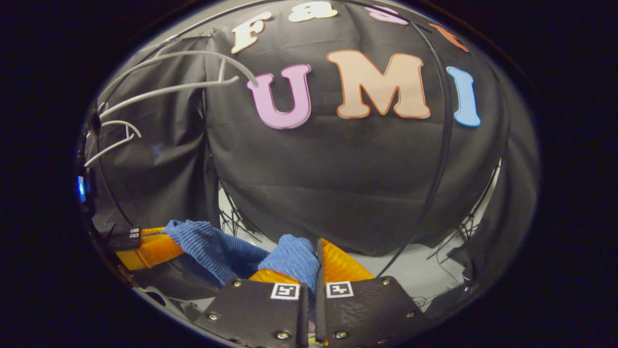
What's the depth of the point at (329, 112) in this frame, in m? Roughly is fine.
0.52 m
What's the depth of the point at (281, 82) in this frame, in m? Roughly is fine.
0.51 m
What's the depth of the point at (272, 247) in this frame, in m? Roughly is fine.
1.05 m
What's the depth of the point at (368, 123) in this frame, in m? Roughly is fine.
0.49 m
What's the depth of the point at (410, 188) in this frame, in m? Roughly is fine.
0.56 m
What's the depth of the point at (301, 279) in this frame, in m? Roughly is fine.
0.08 m
